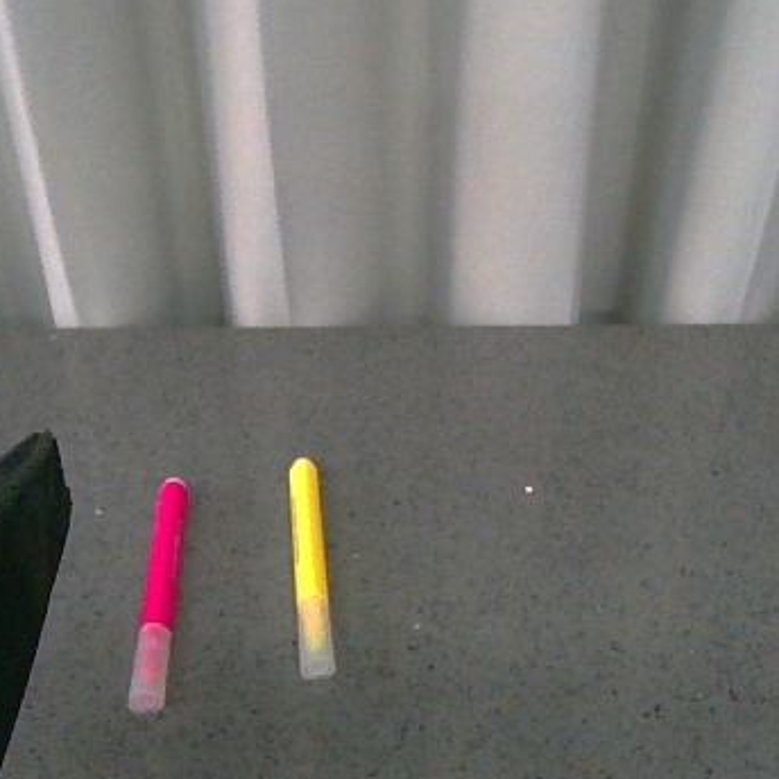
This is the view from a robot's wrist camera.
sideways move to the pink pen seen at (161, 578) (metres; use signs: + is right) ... -0.099
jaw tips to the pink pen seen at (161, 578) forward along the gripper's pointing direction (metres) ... 0.226
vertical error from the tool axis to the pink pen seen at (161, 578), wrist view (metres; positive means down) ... +0.283
